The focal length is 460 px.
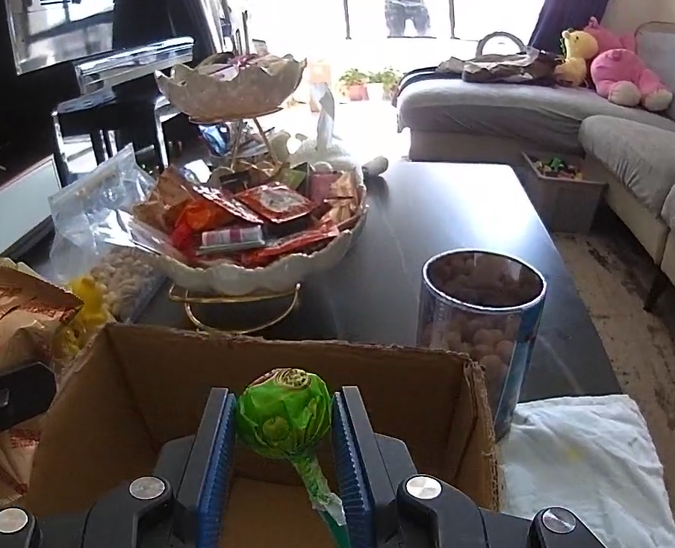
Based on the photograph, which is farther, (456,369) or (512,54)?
(512,54)

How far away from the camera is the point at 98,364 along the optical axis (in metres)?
0.261

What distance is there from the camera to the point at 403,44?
3.647 meters

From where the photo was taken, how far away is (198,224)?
1.647ft

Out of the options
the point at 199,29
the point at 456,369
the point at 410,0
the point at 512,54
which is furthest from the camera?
the point at 410,0

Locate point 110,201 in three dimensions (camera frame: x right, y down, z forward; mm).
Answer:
(-297, -97, 550)

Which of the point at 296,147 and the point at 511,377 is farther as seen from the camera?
the point at 296,147

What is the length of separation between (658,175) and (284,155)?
40.87 inches

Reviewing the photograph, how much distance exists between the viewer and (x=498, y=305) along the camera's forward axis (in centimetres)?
36.3

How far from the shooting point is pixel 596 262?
1.362 m

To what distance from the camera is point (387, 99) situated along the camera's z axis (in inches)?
141.55

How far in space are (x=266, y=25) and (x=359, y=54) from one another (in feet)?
2.898

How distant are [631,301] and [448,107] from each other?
3.284ft

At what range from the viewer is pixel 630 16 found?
6.475ft

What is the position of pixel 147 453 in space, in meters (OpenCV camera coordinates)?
(-0.146, 0.142, 0.319)

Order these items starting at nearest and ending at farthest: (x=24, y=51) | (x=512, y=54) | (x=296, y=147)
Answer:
(x=296, y=147) < (x=24, y=51) < (x=512, y=54)

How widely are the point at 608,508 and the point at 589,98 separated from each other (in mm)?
1882

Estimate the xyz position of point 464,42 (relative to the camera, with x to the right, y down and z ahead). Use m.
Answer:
(1.154, -1.989, 3.547)

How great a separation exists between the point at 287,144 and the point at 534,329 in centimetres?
50.3

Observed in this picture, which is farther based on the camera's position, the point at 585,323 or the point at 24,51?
the point at 24,51

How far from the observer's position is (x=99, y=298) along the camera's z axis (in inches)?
18.71

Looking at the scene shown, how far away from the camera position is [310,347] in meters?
0.253

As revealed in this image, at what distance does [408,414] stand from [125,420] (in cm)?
19.5
